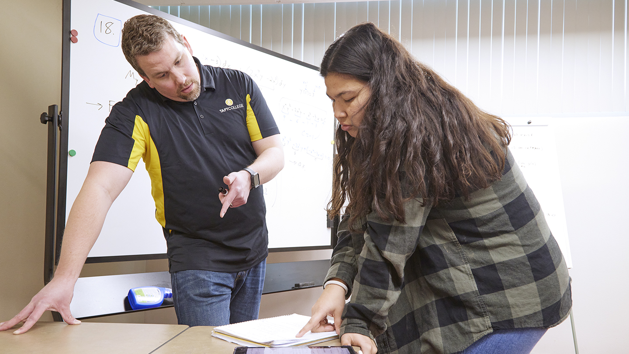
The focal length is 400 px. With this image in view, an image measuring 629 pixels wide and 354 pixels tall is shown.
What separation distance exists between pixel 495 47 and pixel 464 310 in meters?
2.34

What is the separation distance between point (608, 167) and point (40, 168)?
10.7ft

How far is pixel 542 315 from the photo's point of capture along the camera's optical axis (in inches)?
29.0

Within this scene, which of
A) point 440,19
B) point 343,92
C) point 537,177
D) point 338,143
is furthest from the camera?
point 440,19

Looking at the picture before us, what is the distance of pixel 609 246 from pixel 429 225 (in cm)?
235

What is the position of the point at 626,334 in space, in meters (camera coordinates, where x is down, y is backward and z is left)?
(0.96, -2.42, -1.91)

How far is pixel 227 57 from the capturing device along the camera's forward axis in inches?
79.7

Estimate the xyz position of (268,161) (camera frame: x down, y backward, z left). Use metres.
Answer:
(-0.05, -1.28, 0.15)

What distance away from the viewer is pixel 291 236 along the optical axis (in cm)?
228

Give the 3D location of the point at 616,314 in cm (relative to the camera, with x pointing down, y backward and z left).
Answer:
(85, -243, -186)

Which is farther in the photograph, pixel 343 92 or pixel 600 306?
pixel 600 306

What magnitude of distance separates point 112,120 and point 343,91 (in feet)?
2.39

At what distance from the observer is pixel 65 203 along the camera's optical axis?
148cm

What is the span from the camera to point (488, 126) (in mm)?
801

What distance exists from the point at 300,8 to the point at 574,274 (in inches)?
98.2

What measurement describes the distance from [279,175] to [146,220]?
0.77m

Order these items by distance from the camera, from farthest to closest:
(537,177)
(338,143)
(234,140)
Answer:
1. (537,177)
2. (234,140)
3. (338,143)

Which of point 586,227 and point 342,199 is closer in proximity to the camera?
point 342,199

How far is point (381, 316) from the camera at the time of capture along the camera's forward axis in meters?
0.74

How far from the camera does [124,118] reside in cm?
119

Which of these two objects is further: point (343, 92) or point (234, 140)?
point (234, 140)

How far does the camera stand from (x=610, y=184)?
2.51 metres

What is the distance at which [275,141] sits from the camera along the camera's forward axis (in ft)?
4.52
